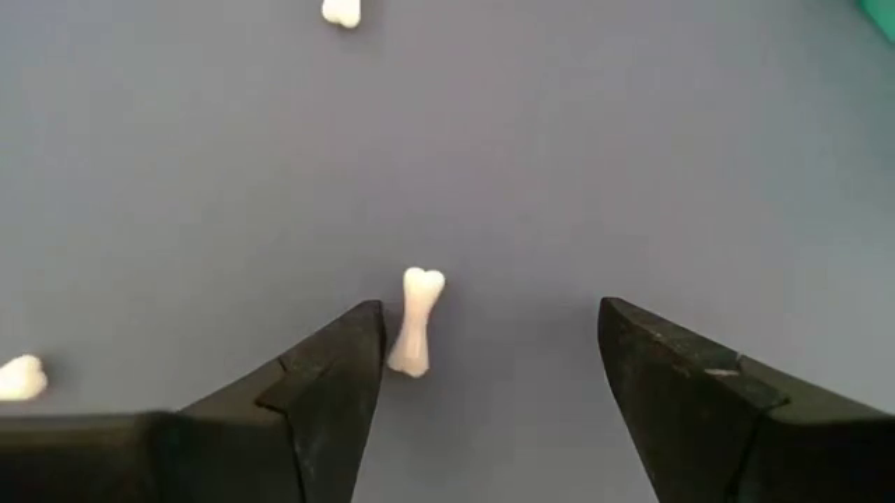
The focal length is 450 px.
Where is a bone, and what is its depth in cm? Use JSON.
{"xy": [424, 281], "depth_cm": 10.5}
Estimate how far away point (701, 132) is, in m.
0.117
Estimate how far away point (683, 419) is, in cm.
7.3
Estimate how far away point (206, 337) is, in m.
0.103
